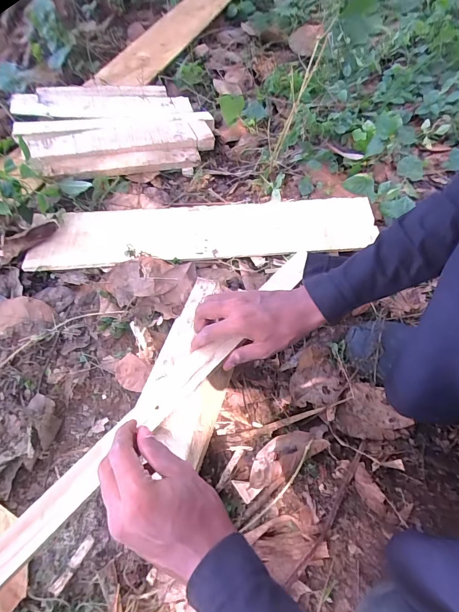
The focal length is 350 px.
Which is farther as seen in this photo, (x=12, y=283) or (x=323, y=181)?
(x=323, y=181)

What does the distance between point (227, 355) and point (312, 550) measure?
0.791 ft

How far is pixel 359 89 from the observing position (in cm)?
83.3

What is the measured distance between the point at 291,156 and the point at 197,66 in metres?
0.350

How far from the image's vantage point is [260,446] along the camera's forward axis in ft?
1.488

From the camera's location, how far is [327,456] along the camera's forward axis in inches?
18.00

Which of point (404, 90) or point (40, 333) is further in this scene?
point (404, 90)

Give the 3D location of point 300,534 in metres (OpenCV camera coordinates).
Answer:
(0.085, 0.270, 0.419)

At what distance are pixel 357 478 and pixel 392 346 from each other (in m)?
0.178

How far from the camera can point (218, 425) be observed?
0.471 m

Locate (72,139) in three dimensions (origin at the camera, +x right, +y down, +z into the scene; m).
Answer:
(-0.286, -0.305, 0.645)

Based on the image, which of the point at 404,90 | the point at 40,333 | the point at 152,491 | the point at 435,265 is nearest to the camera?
the point at 152,491

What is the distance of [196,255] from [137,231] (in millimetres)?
106

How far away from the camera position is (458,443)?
468 millimetres

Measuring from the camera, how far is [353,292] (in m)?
0.388

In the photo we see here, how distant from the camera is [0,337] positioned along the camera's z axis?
0.509 metres

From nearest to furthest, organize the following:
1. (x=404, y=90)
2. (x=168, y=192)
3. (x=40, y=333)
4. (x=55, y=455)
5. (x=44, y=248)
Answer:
(x=55, y=455), (x=40, y=333), (x=44, y=248), (x=168, y=192), (x=404, y=90)

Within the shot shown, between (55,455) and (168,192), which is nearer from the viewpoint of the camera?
(55,455)

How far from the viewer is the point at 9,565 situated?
335 mm

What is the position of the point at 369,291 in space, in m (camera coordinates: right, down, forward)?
(0.154, -0.016, 0.387)

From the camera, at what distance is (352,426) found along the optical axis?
46.9cm

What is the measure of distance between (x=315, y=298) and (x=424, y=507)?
0.975ft

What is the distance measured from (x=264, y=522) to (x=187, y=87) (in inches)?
33.75
